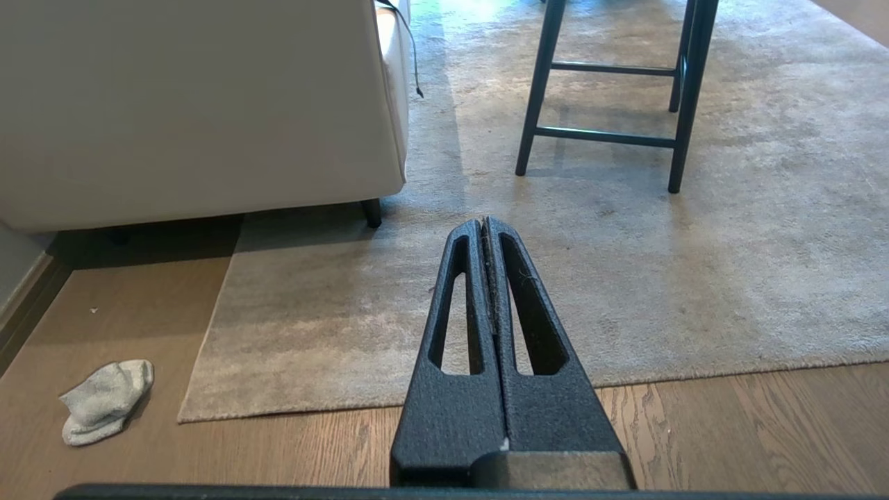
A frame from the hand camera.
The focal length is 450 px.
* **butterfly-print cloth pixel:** not found
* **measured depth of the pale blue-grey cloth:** 0.78m
